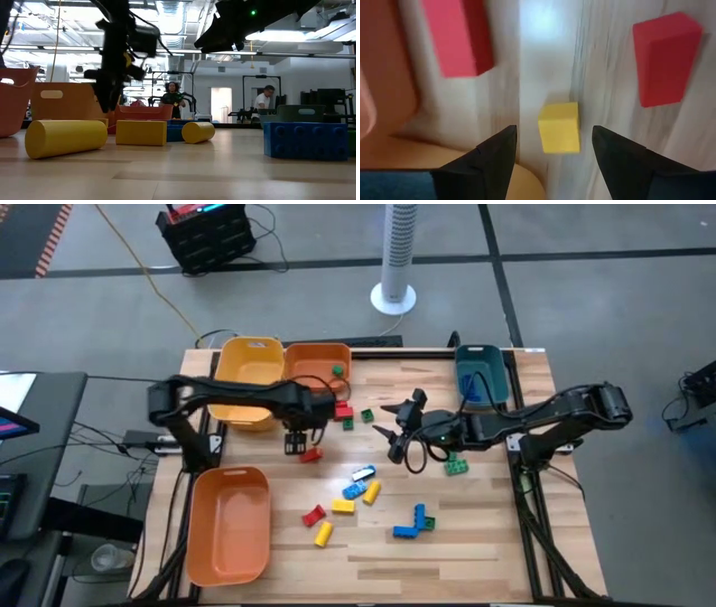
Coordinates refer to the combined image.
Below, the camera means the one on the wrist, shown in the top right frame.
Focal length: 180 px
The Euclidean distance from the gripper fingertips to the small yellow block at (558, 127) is 25 mm.
